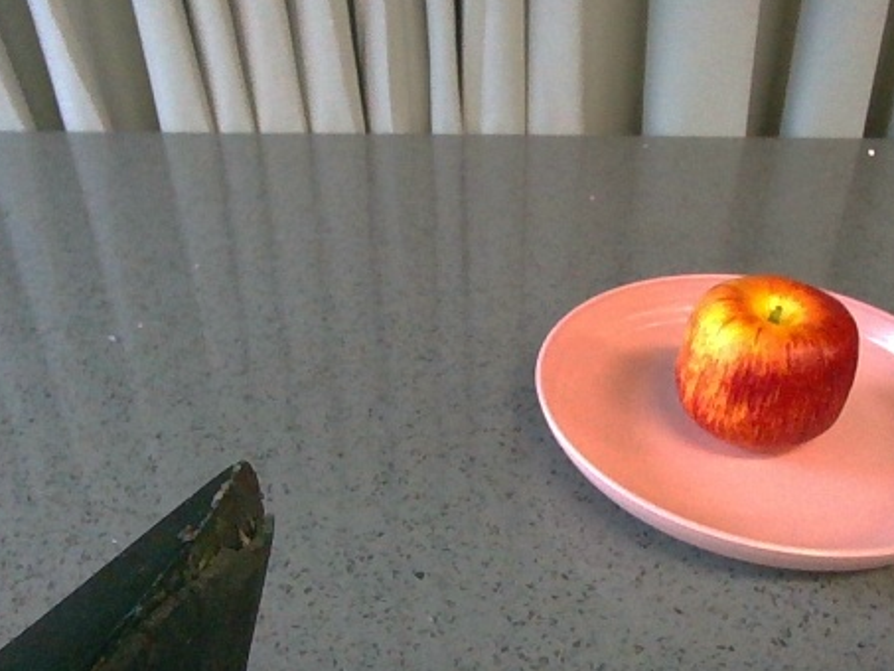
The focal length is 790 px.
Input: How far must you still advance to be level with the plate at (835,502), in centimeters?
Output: Projected onto the approach axis, the distance from the fingertips to the plate comes to 14.8 cm.
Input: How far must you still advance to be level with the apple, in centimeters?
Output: Projected onto the approach axis, the distance from the fingertips to the apple comes to 17.1 cm.
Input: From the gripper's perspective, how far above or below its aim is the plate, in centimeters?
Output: The gripper's vertical error to the plate, expressed in its own frame, is 14.8 cm down.
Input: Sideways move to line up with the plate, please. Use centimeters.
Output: Taken left-right from the claw, the plate is located 11.8 cm right.
